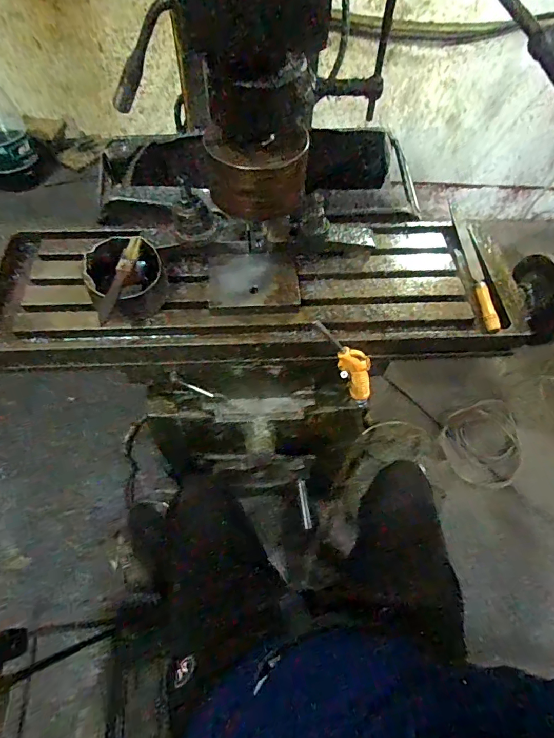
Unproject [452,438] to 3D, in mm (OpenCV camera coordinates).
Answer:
(615, 239, 1442)

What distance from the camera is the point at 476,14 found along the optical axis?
1284 millimetres

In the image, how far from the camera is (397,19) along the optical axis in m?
1.312

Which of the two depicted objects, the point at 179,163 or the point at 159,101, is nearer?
the point at 179,163

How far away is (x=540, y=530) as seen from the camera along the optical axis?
1258mm

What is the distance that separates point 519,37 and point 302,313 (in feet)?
4.914

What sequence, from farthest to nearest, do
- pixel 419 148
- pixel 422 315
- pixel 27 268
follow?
pixel 419 148
pixel 27 268
pixel 422 315

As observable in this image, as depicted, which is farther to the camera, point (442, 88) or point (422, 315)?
point (442, 88)

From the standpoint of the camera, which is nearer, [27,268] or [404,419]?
[27,268]

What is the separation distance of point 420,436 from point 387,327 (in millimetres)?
947

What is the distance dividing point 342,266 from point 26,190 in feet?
4.183

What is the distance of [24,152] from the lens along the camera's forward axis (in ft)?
4.320

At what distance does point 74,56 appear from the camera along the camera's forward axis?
4.608ft

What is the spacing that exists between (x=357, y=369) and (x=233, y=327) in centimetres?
18.8

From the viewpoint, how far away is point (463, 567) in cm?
113.2

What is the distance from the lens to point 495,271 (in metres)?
0.653

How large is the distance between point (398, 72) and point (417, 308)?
1309 mm

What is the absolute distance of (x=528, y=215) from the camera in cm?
198.5

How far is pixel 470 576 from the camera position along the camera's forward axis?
1122mm

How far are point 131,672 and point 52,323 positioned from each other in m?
0.717

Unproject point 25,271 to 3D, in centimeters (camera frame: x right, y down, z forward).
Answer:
(-40.1, -15.7, 65.2)

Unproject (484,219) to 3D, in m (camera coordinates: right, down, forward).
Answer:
(1.048, -0.760, 2.045)

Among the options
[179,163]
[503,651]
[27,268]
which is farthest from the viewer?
[503,651]
